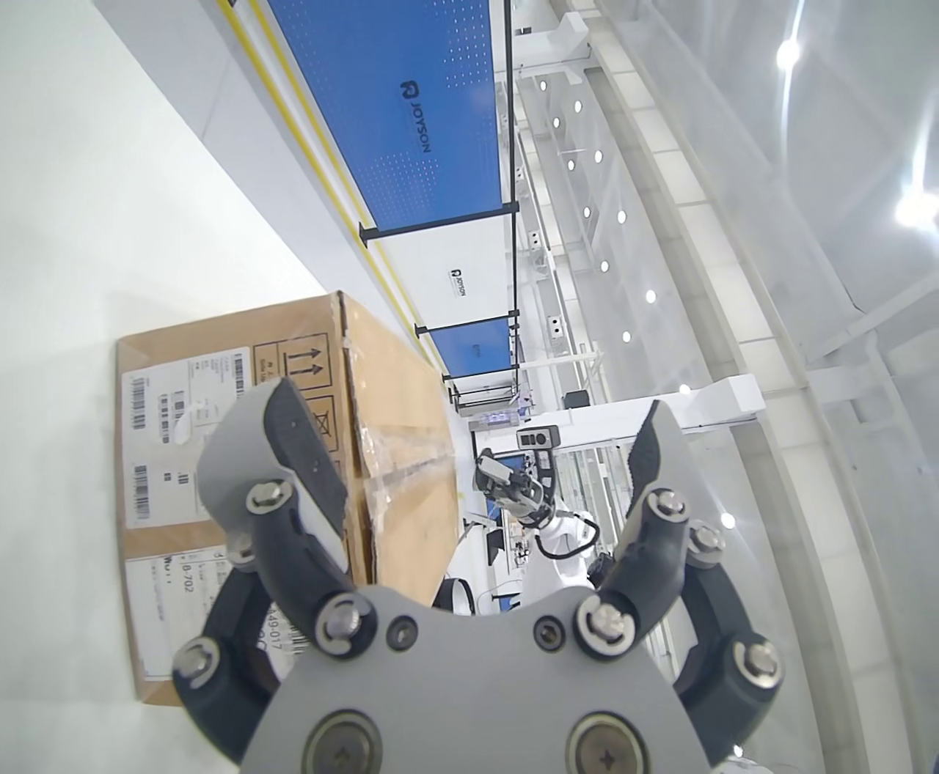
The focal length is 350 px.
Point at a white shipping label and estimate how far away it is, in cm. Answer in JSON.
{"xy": [171, 404], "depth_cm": 20.7}
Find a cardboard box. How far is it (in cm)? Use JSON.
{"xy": [174, 563], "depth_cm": 19.1}
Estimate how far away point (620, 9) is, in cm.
761.2
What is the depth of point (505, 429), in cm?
722.4
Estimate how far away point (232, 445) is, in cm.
7.8
